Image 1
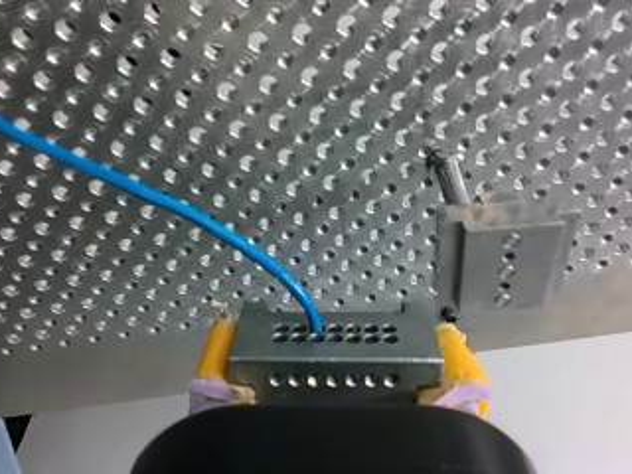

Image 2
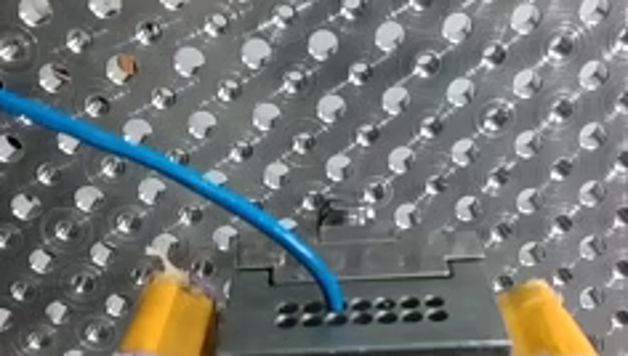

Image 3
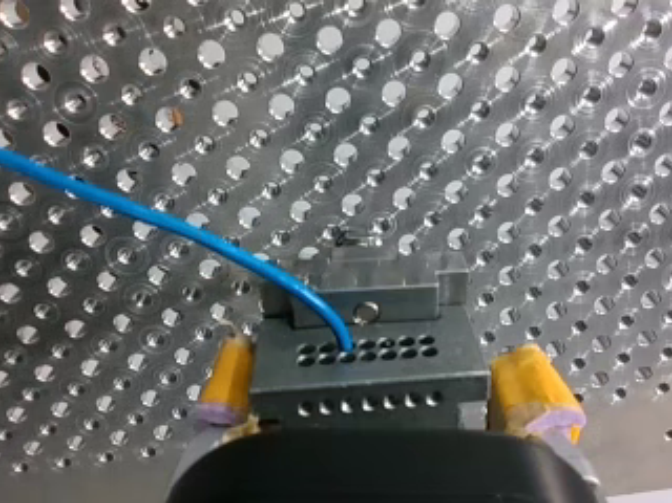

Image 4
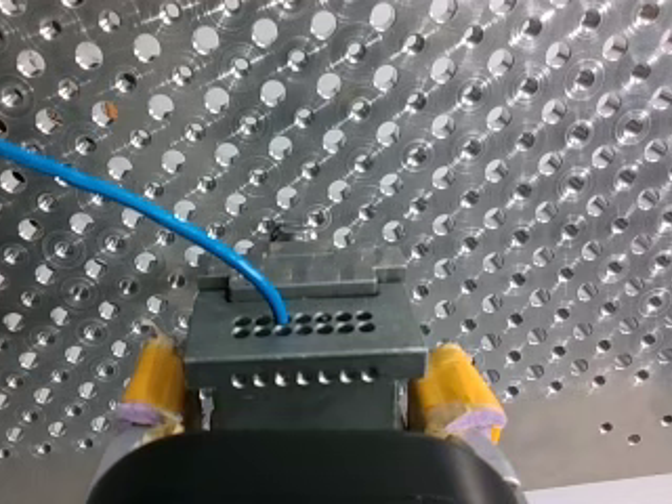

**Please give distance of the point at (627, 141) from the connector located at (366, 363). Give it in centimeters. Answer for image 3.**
About 16.6 cm

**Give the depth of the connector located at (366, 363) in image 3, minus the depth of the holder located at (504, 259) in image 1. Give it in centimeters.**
-8.2 cm

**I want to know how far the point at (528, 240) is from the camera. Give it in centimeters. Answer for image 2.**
About 26.4 cm

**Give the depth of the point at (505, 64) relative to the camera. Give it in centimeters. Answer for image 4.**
About 22.9 cm

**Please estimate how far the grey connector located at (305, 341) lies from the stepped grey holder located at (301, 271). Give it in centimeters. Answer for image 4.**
About 1.7 cm

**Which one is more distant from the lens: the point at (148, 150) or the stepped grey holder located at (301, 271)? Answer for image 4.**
The point at (148, 150)

